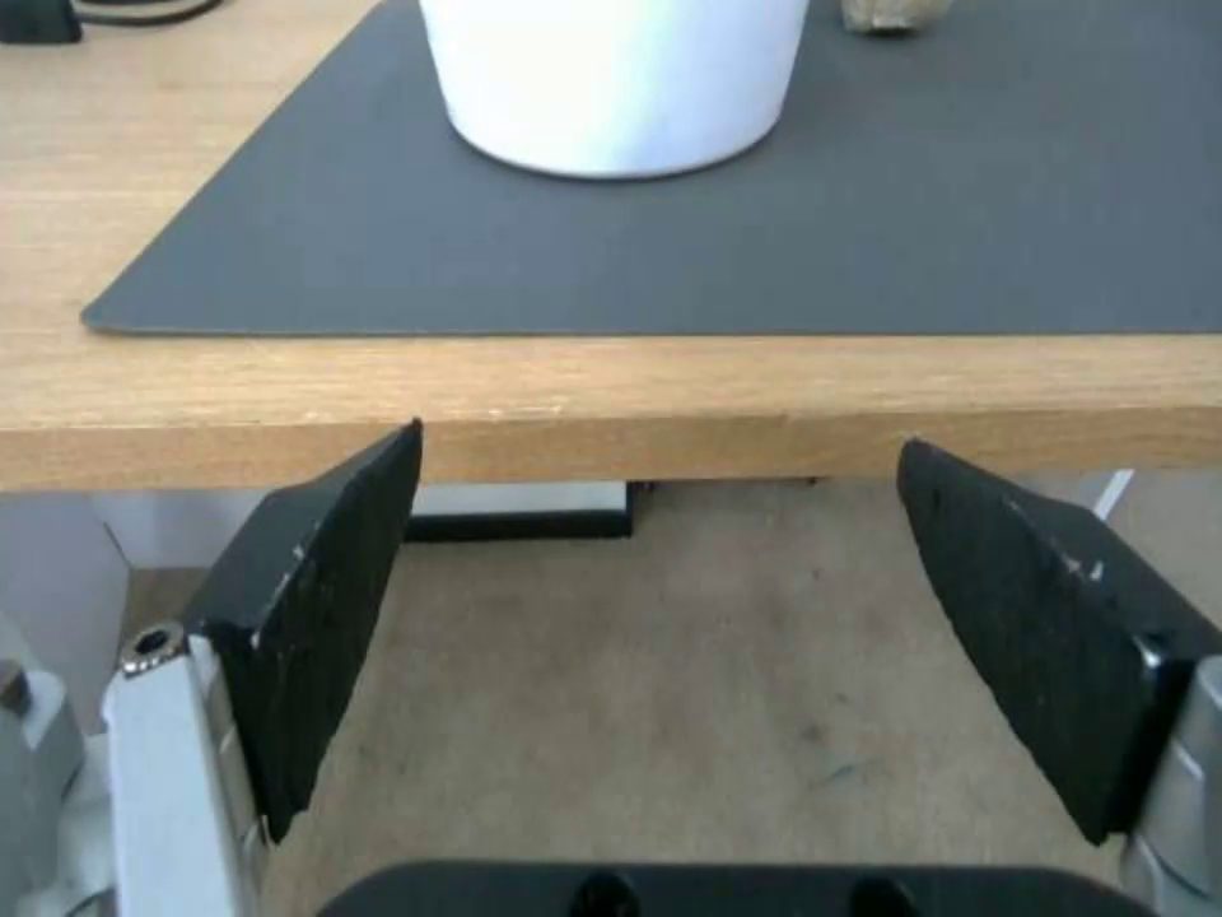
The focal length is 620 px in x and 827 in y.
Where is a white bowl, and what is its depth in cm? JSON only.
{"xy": [567, 87], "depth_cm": 26.3}
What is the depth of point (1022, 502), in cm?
9.5
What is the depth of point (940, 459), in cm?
11.2
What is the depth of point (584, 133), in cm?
27.4
